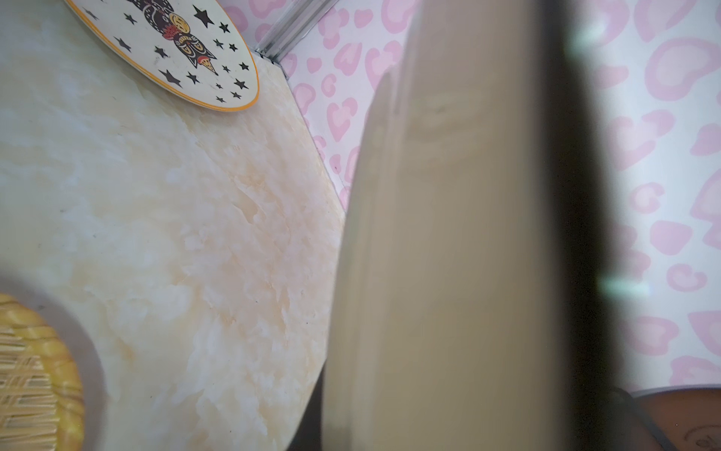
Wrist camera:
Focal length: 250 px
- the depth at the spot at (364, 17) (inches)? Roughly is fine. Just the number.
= 18
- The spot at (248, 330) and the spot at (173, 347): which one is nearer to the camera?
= spot at (173, 347)
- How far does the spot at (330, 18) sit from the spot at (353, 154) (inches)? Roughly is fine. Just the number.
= 10
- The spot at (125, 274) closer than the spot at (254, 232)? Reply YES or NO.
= YES
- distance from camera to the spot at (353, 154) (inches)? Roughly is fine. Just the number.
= 20
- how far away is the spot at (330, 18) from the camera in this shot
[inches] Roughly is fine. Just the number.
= 19
